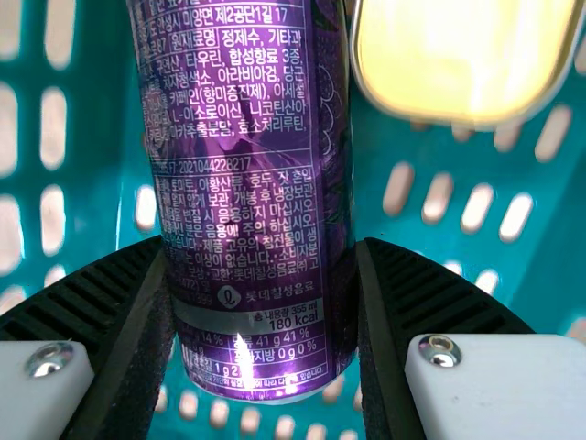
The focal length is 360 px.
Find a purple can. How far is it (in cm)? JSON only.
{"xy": [243, 80], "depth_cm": 8.2}
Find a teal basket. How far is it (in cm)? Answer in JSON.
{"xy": [491, 205], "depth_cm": 15.4}
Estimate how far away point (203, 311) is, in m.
0.095
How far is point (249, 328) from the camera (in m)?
0.093
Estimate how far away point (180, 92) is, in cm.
8.5
